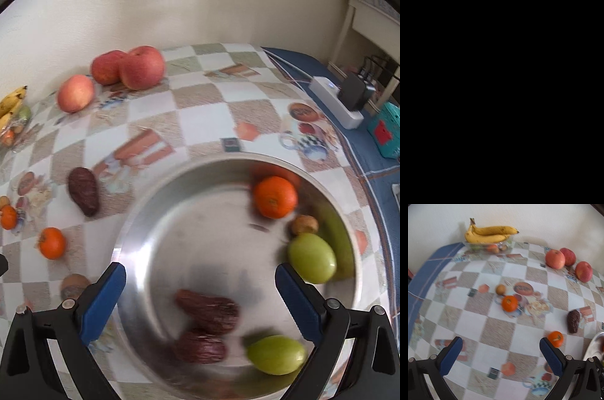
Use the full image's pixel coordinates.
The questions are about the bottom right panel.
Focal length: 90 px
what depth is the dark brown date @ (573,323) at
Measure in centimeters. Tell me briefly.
The dark brown date @ (573,323) appears at a camera distance of 17 centimeters.

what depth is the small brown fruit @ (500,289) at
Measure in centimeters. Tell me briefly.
The small brown fruit @ (500,289) appears at a camera distance of 21 centimeters.

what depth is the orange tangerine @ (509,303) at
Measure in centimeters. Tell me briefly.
The orange tangerine @ (509,303) appears at a camera distance of 19 centimeters.

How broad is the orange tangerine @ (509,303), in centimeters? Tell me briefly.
A grasp on the orange tangerine @ (509,303) requires a jaw opening of about 4 centimeters.

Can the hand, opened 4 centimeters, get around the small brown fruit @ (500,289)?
Yes

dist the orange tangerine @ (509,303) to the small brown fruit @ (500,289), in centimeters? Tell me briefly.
The straight-line distance between the orange tangerine @ (509,303) and the small brown fruit @ (500,289) is 4 centimeters.

